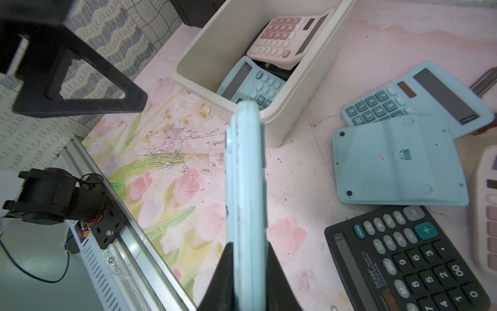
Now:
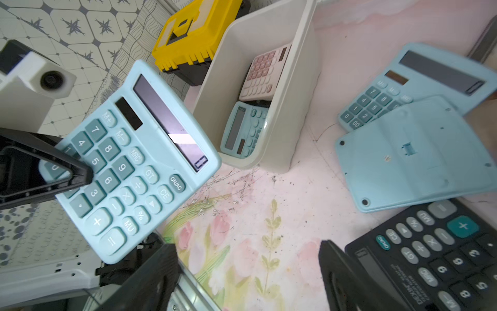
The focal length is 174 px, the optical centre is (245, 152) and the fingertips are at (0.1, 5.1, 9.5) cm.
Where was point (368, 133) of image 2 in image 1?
[370, 131]
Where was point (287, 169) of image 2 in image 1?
[279, 145]
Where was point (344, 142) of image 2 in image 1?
[344, 134]
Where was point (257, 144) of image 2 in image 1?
[272, 106]
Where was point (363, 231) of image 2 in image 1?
[339, 219]
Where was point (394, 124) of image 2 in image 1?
[399, 129]
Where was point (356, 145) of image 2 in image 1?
[355, 139]
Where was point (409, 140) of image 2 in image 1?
[408, 147]
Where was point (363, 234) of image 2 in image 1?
[340, 222]
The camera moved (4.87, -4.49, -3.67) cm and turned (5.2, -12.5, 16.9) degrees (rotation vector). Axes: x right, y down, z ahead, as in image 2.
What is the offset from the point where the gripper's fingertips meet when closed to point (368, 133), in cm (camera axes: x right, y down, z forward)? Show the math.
In image 1: (370, 131)
Lens distortion: small
Without the rotation = (370, 131) rotated by (-5.2, 12.5, -16.9) degrees = (423, 96)
Shift in x = 423 - 368 = 55 px
Pixels from centre = 423 - 245 = 178 px
Depth = (focal length * move right - pixels from centre * move ahead) / shift = (174 * 4.87 - 178 * (-3.67)) / 55 = (847.38 - (-653.26)) / 55 = 1500.64 / 55 = 27.3 cm
Right of the camera ≈ 19.2 cm
Down from the camera ≈ -2.6 cm
From the fingertips = (right, down, depth) - fingertips = (19.2, -2.6, 27.3) - (0.1, 5.1, 9.5) = (19.1, -7.7, 17.8) cm
Between the fingers? no
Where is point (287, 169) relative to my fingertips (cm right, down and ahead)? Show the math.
In image 1: (279, 145)
Lens distortion: small
Without the rotation = (279, 145) rotated by (-5.2, 12.5, -16.9) degrees = (319, 145)
Shift in x = 319 - 287 = 32 px
Pixels from centre = 319 - 245 = 74 px
Depth = (focal length * move right - pixels from centre * move ahead) / shift = (174 * 4.87 - 74 * (-3.67)) / 32 = (847.38 - (-271.58)) / 32 = 1118.96 / 32 = 35.0 cm
Right of the camera ≈ 8.4 cm
Down from the camera ≈ 3.2 cm
From the fingertips = (right, down, depth) - fingertips = (8.4, 3.2, 35.0) - (0.1, 5.1, 9.5) = (8.3, -1.9, 25.5) cm
Between the fingers? no
